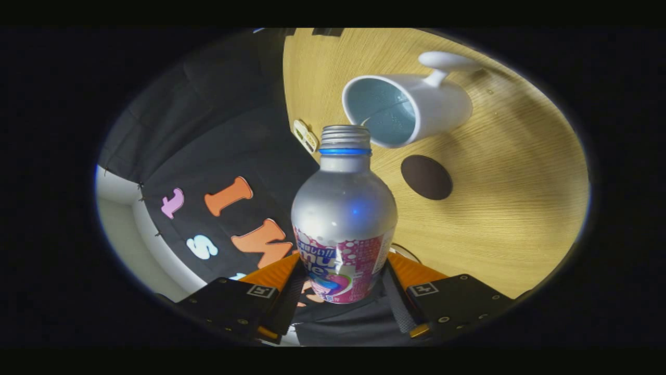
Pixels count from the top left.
The spot at pixel (310, 296) lies at roughly 677 mm from the camera.
Seen from the camera, the spot at pixel (366, 213) lies at a depth of 84 mm.
The z-distance from the camera to the silver bottle @ (344, 208) is 83 mm.
From the viewpoint, the spot at pixel (327, 109) is farther than the white cup @ (417, 107) by approximately 226 mm.
The depth of the spot at pixel (453, 170) is 160 mm.
The spot at pixel (277, 198) is at a depth of 704 mm.
Relative to the camera, the spot at pixel (394, 301) sits at a depth of 82 mm.
